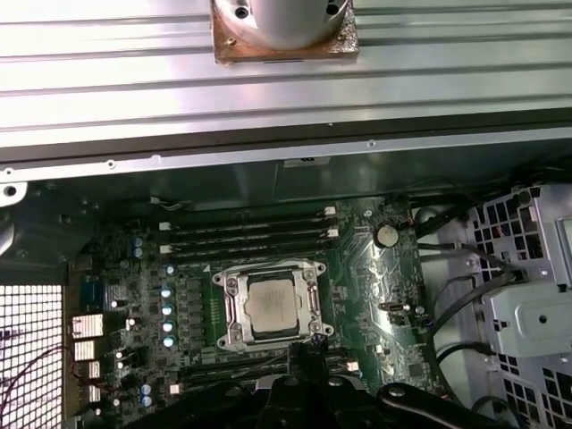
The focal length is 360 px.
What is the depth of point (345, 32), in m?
0.39
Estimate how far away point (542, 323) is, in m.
0.25
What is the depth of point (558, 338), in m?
0.25
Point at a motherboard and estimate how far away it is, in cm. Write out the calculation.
Pixel: (197, 299)
Endpoints: (73, 325), (422, 286)
Size in pixels = √((422 - 73)² + (325 - 286)²) = 351 px
Real size ≈ 30.2 cm
Distance = focal length × real size / size in pixels = 360 × 30.2 / 351 = 31.0 cm
